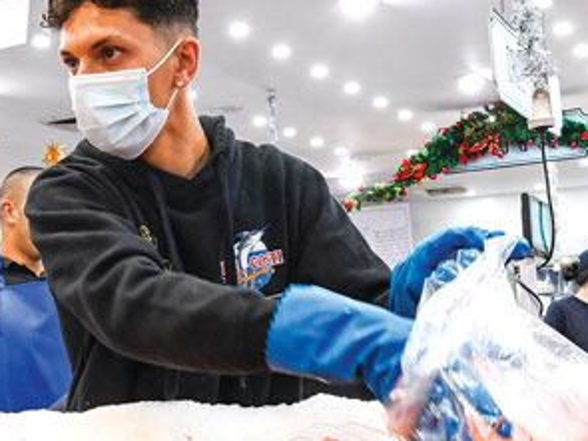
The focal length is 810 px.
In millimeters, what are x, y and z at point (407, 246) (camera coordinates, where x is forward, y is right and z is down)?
(17283, 2299, 547)

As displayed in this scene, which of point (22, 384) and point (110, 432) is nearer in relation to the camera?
point (110, 432)

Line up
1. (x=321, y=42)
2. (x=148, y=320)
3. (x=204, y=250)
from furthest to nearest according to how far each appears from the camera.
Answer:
(x=321, y=42)
(x=204, y=250)
(x=148, y=320)

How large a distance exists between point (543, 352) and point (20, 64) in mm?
8242

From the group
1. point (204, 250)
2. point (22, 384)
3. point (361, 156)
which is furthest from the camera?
point (361, 156)

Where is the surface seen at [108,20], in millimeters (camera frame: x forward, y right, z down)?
(1472, -344, -369)

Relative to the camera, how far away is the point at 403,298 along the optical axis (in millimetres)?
1421

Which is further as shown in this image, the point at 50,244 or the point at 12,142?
the point at 12,142

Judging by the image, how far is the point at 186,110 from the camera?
65.0 inches

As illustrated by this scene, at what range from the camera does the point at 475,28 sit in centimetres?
856

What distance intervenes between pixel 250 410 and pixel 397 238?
632 inches

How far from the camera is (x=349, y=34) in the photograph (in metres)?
8.47

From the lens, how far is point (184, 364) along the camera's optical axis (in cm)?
112

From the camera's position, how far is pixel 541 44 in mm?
4888

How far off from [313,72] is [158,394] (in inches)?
327

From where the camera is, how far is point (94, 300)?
1.22m

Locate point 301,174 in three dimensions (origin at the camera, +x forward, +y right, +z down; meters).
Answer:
(1.81, 0.01, -0.10)

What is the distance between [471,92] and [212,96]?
3.36 meters

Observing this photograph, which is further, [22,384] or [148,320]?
[22,384]

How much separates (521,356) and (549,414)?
77 millimetres

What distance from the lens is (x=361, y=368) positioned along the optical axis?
1.00m

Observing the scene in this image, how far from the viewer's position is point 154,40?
1537mm

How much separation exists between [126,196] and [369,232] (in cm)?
1587
